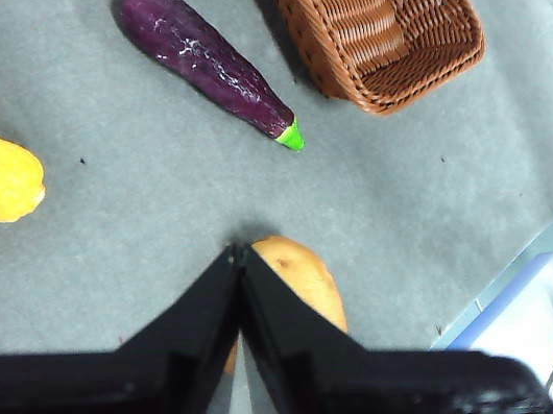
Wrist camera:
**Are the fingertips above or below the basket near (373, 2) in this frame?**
The fingertips appear below the basket near (373, 2) in the frame.

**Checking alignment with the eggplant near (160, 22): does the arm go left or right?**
Left, judging by the image.

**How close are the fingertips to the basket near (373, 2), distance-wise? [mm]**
The gap is 401 millimeters.

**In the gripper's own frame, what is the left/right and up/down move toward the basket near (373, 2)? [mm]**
Shift 131 millimeters to the right and 57 millimeters up.

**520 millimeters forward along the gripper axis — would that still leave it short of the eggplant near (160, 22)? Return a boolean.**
false

